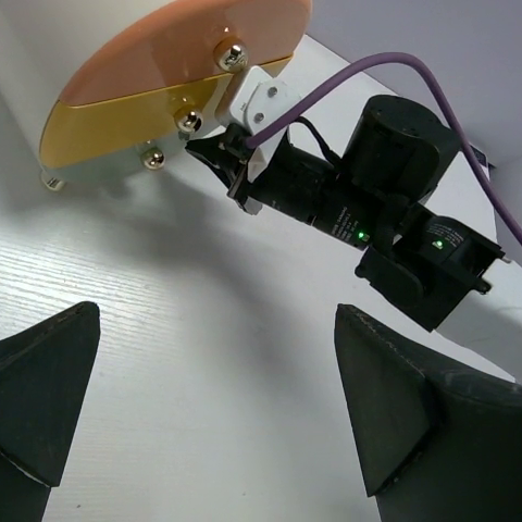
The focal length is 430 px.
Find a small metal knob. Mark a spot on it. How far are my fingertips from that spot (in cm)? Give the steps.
Where the fingertips would meet: pixel (214, 313), depth ≈ 14.9 cm
Small metal knob: pixel (232, 57), depth ≈ 27.2 cm
Forward = object depth - fingertip depth = 27.2 - 14.9 = 12.3 cm
Right of the fingertips ≈ 0.7 cm
Down from the fingertips ≈ -15.0 cm
Distance = sqrt(forward^2 + right^2 + down^2) = sqrt(12.3^2 + 0.7^2 + (-15.0)^2) = 19.4 cm
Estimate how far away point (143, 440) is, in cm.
40.0
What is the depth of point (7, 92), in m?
0.299
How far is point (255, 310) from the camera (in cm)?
50.0
